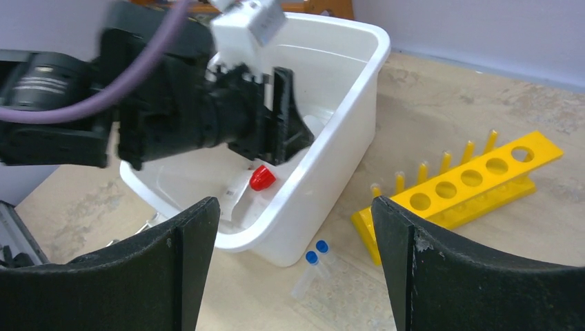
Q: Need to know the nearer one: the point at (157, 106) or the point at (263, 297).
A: the point at (157, 106)
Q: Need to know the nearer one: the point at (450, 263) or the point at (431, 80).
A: the point at (450, 263)
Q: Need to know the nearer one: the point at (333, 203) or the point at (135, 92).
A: the point at (135, 92)
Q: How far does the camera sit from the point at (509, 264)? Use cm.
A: 6.3 centimeters
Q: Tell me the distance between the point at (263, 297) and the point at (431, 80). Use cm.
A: 46.1 centimeters
